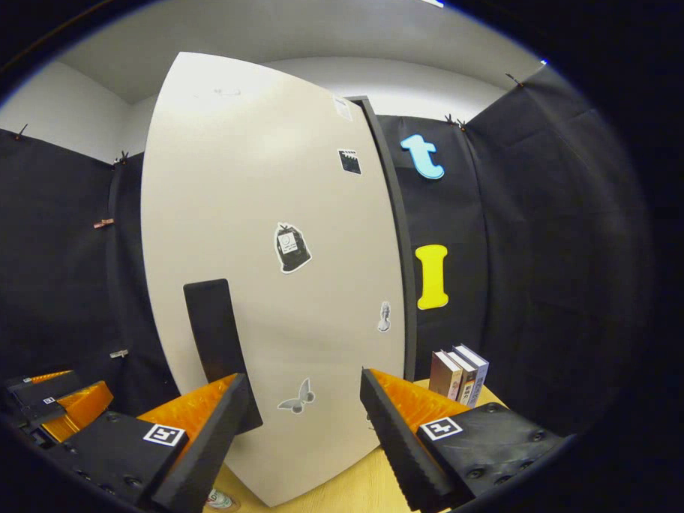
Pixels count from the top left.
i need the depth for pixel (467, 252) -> 0.633 meters
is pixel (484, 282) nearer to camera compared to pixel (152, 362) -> No
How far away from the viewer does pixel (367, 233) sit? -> 0.190 meters
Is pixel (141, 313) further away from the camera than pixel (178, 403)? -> Yes
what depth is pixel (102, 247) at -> 0.354 meters
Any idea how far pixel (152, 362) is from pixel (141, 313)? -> 0.150 meters
